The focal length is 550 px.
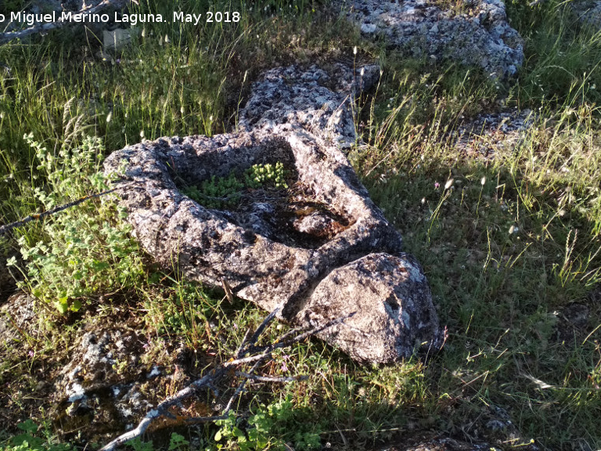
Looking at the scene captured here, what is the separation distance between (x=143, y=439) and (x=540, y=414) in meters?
2.13

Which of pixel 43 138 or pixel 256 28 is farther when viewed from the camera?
pixel 256 28

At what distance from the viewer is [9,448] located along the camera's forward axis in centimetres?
251

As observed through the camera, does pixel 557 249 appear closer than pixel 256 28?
Yes

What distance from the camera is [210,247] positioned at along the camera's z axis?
125 inches

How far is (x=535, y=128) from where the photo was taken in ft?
16.2

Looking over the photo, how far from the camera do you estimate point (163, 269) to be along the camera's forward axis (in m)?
3.46

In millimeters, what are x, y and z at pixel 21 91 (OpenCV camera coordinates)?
(-2232, -1077, 4535)

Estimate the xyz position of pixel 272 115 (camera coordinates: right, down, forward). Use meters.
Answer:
(-0.25, -0.99, 4.99)

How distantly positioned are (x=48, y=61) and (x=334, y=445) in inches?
174

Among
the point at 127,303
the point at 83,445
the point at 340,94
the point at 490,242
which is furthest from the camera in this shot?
the point at 340,94

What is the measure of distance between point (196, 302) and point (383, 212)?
64.3 inches

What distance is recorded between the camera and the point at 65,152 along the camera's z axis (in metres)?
3.44

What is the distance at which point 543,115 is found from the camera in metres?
5.21

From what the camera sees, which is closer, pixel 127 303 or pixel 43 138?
pixel 127 303

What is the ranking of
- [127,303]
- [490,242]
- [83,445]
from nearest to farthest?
[83,445]
[127,303]
[490,242]

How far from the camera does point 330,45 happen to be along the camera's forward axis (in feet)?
18.4

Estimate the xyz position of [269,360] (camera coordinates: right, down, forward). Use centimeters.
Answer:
(-17, 75, 309)

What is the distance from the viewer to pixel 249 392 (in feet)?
9.86

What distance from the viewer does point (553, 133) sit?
5052 millimetres

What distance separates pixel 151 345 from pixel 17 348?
80 centimetres

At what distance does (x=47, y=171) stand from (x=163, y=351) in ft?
5.36

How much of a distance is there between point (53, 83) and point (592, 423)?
4.59 metres
